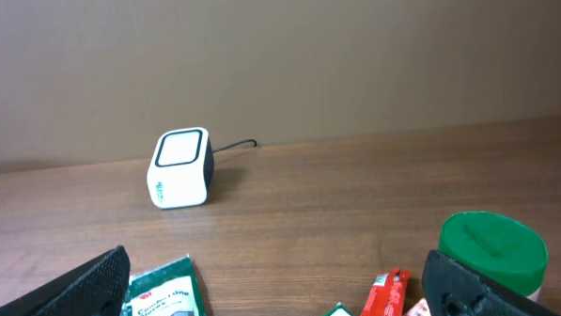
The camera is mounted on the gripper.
In the depth comparison of the spot at pixel (67, 21) and the spot at pixel (237, 230), the closer one is the spot at pixel (237, 230).
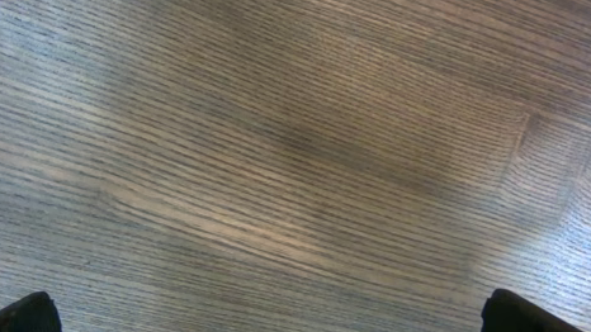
In the depth comparison of the spot at pixel (501, 75) and the spot at pixel (105, 128), the closer one is the spot at pixel (105, 128).
